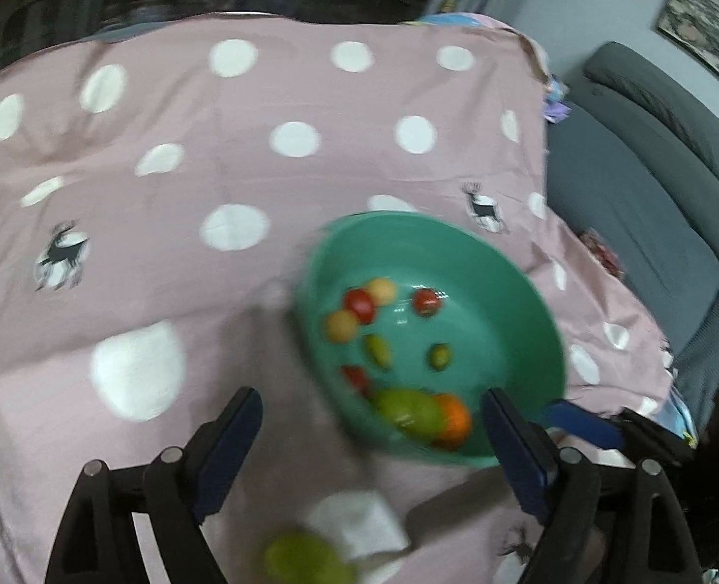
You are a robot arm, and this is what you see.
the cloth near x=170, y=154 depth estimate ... 33.7 centimeters
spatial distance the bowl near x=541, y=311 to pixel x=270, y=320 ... 22.1 centimeters
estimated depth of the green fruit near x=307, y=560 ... 11.4 centimeters
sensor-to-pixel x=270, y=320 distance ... 20.7 centimeters
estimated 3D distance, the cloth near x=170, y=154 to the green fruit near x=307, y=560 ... 45.7 centimeters
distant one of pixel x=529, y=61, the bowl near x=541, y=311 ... pixel x=529, y=61
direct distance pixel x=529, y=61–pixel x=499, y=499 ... 72.4 centimeters
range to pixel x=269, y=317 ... 20.8 centimeters
